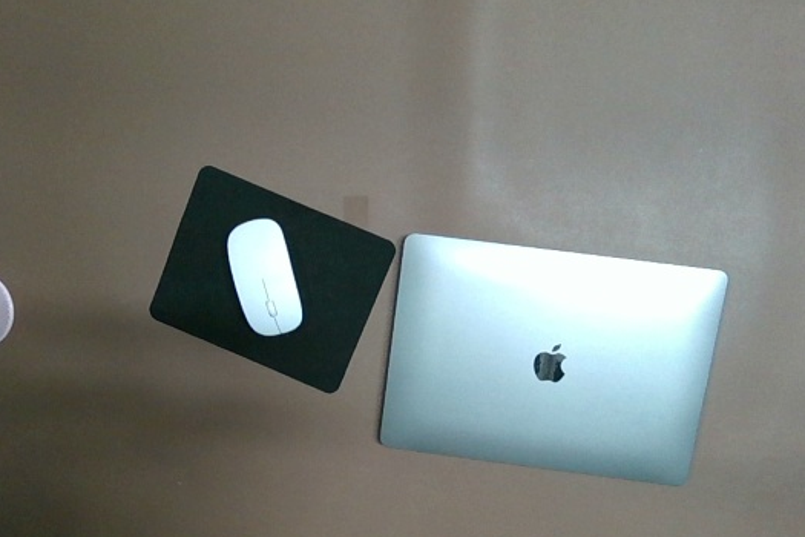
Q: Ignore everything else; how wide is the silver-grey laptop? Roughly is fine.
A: 21 centimetres, roughly.
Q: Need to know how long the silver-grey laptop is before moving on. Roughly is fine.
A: It's 30 centimetres long.
